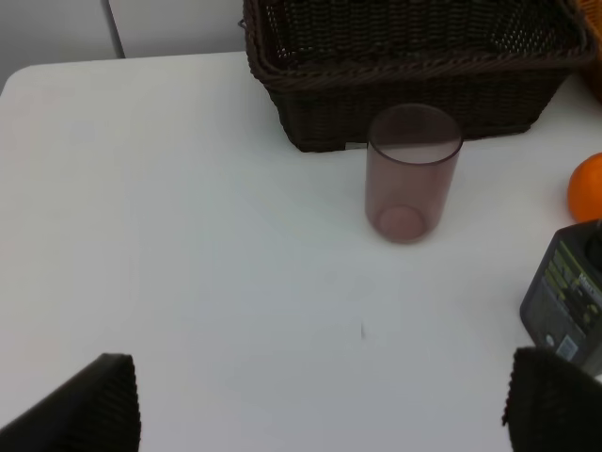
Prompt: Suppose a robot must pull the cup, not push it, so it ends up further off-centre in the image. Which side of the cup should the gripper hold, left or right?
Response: right

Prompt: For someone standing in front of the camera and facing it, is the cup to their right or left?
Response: left

